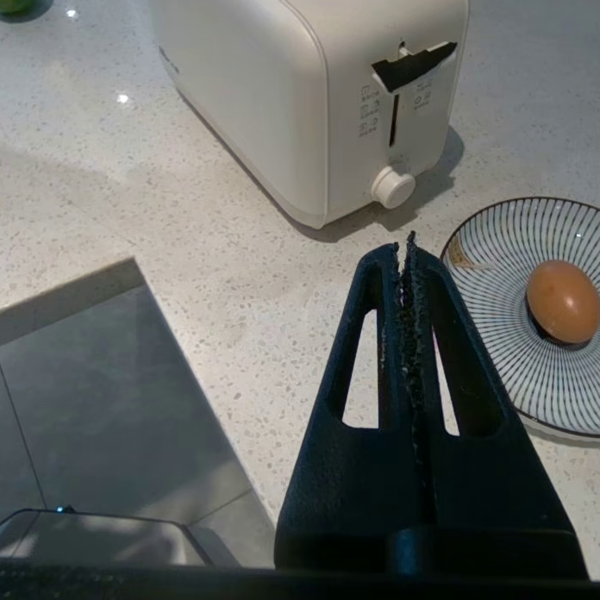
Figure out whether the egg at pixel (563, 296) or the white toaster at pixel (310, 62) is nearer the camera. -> The white toaster
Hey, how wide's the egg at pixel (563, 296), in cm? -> 5.6 centimetres
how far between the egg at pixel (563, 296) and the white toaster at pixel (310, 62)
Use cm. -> 21.4 centimetres
